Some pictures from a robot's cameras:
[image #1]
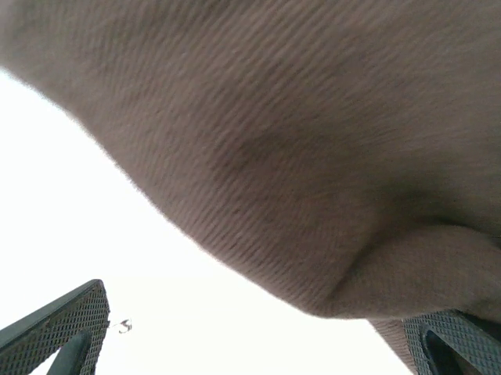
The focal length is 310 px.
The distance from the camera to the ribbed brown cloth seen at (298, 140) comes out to 6 centimeters.
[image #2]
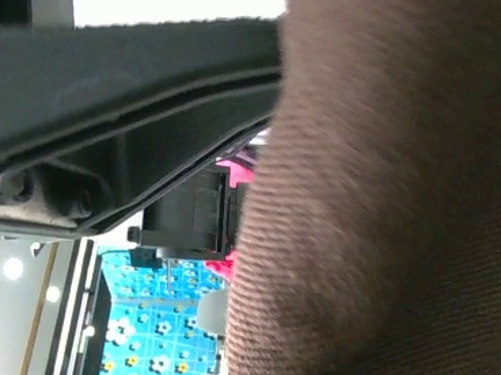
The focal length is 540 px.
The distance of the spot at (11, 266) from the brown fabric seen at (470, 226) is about 394 centimeters.
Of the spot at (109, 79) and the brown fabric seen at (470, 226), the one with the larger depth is the brown fabric seen at (470, 226).
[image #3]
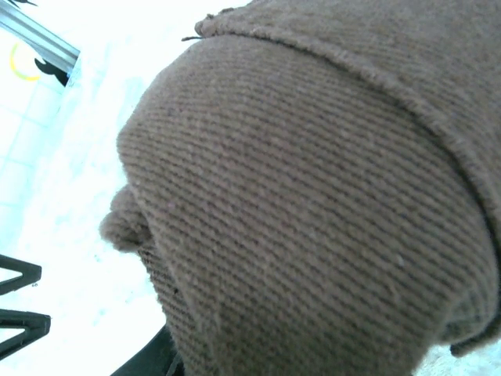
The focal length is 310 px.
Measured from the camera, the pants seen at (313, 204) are 6 centimeters away.
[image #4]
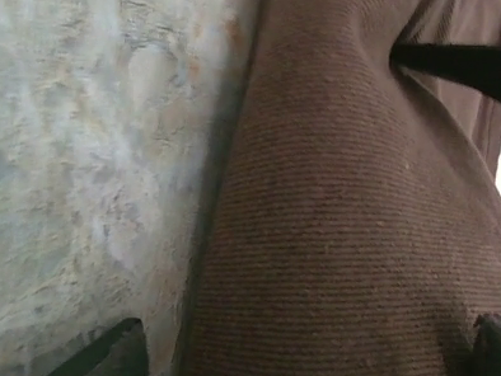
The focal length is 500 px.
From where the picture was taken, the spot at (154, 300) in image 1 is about 18 centimeters away.
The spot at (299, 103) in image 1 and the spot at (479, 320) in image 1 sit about 6 centimeters from each other.
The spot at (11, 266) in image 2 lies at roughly 363 centimeters from the camera.
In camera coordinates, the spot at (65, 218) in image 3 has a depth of 44 centimeters.
